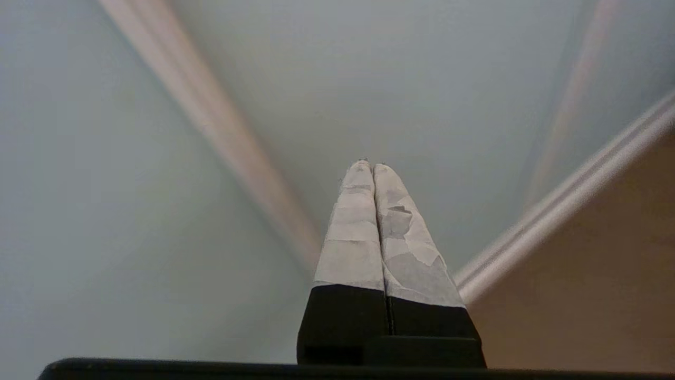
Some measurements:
what depth is the point at (491,291) at Answer: 874 millimeters
Give me the depth of the point at (597,309). Answer: 797 millimeters
Looking at this photo, what's the depth of the point at (528,314)? Answer: 820 millimeters
Not the pixel distance, the real one: how far is the point at (597,309) from the point at (528,314)? Answer: 157 millimeters
